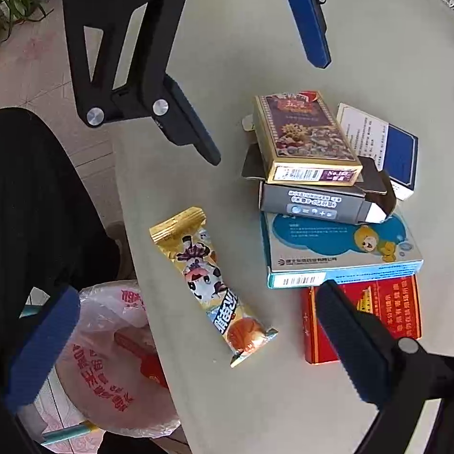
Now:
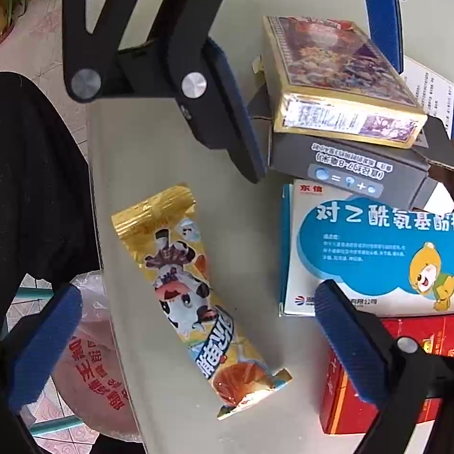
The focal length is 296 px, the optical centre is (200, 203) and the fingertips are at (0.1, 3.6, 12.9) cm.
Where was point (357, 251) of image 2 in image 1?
[313, 231]
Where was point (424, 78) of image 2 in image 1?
[363, 122]
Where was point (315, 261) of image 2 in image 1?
[286, 238]
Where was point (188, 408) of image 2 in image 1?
[208, 365]
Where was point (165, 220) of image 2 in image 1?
[187, 230]
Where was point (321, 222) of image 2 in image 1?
[287, 218]
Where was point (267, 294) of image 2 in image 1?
[257, 272]
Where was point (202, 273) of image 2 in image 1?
[215, 262]
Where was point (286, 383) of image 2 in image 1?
[276, 333]
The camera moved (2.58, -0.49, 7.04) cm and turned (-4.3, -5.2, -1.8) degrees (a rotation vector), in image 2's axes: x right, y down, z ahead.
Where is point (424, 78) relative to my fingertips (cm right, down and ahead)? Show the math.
In image 1: (363, 122)
Lens distortion: too large to triangulate
Depth by eye ~ 13.4 cm
Right of the camera ~ 14.2 cm
Down from the camera ~ -8.0 cm
From the fingertips = (right, down, depth) - fingertips = (14.2, -8.0, 13.4) - (0.1, 3.6, 12.9) = (14.1, -11.6, 0.5) cm
Between the fingers? no
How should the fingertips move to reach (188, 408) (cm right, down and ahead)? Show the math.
In image 1: (208, 365)
Lens distortion: too large to triangulate
Depth by eye ~ 12.7 cm
Right of the camera ~ -0.6 cm
Down from the camera ~ 10.8 cm
From the fingertips = (right, down, depth) - fingertips = (-0.6, 10.8, 12.7) - (0.1, 3.6, 12.9) = (-0.7, 7.2, -0.2) cm
Between the fingers? no
